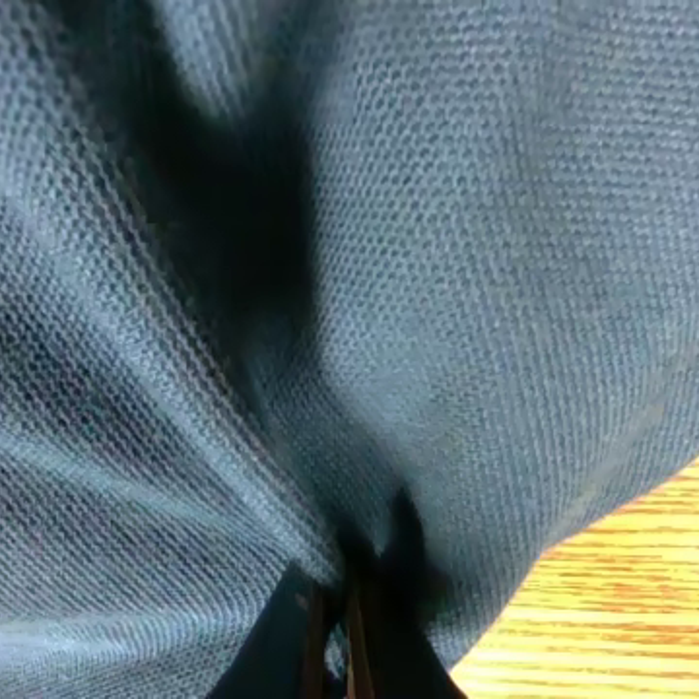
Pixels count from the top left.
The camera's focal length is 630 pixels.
<question>What depth does the camera see the fabric at pixel (208, 268) at? A rough figure will do. Don't use digits.</question>
<answer>Nine centimetres.</answer>
<question>You're trying to reach the fabric at pixel (208, 268). Move left or right?</question>
<answer>Left.</answer>
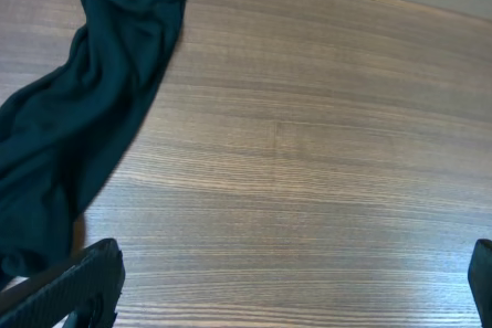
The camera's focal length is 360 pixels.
<question>What depth does the camera see the fabric at pixel (24, 179) at? A rough figure will do. Don't use digits.</question>
<answer>Thirty-three centimetres.</answer>
<question>You're trying to reach the fabric at pixel (24, 179). Move left or right?</question>
<answer>Left.</answer>
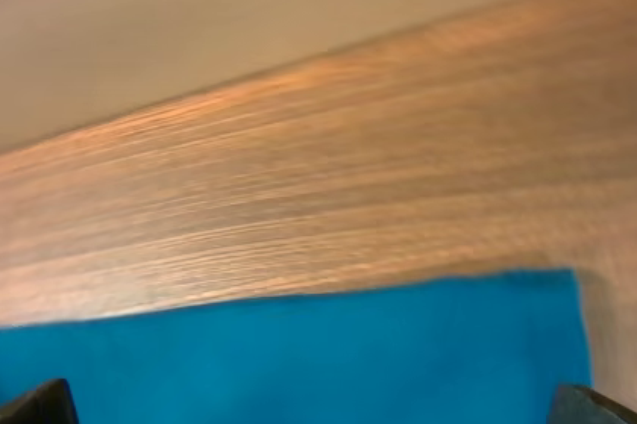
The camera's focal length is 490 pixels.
<question>What depth does the camera see the blue garment at pixel (366, 394) at? A rough figure will do. Don't use digits.</question>
<answer>Twenty-five centimetres.</answer>
<question>You're trying to reach the blue garment at pixel (366, 394). Move left or right?</question>
<answer>Right.</answer>
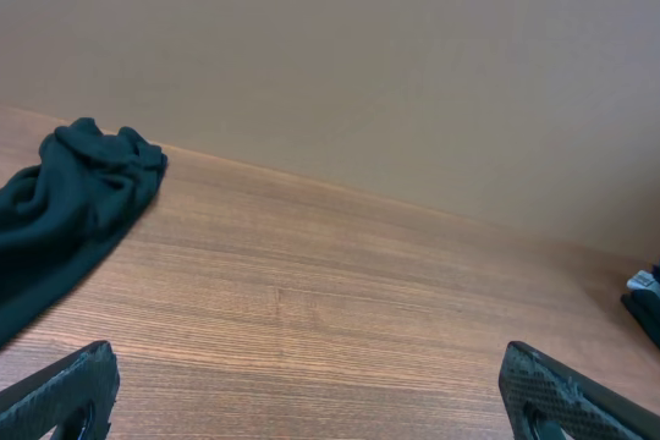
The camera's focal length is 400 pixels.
<question>What depth does the camera see the black garment at pixel (14, 242) at? A rough figure will do. Don't use digits.</question>
<answer>Twenty-seven centimetres.</answer>
<question>You're trying to reach the black garment at pixel (14, 242). Move left or right?</question>
<answer>Left.</answer>
